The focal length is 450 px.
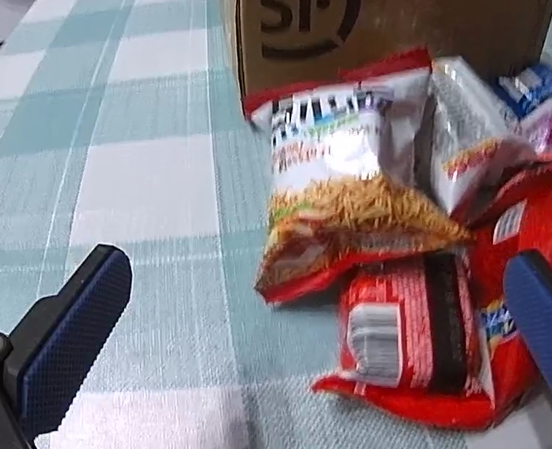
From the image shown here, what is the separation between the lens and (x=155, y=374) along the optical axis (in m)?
0.17

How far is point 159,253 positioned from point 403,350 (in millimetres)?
118

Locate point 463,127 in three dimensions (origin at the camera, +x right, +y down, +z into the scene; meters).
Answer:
(0.085, -0.042, 0.188)

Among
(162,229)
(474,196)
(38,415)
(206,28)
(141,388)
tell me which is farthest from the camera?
(206,28)

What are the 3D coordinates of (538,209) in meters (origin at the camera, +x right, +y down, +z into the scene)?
(0.090, -0.001, 0.137)

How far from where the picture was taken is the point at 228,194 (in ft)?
0.75

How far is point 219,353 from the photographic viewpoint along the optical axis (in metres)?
0.17

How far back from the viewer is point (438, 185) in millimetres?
188

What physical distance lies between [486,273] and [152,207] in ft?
0.52

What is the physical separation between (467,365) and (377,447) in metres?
0.04

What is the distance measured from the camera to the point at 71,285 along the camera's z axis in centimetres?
9.4

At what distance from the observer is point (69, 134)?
0.27 m

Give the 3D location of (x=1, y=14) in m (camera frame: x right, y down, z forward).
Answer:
(-0.961, -0.638, 1.199)

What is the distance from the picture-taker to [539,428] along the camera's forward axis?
13.9cm

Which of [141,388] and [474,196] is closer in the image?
[141,388]

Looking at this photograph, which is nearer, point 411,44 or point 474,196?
point 474,196

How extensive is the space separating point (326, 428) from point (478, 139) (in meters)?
0.14

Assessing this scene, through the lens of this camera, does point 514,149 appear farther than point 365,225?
Yes

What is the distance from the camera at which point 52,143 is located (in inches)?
10.23

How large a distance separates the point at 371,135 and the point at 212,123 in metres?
0.14

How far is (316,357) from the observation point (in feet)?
0.56

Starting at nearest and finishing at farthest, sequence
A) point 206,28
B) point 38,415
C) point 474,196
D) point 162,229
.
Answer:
point 38,415, point 474,196, point 162,229, point 206,28

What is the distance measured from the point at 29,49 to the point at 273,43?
0.27 meters
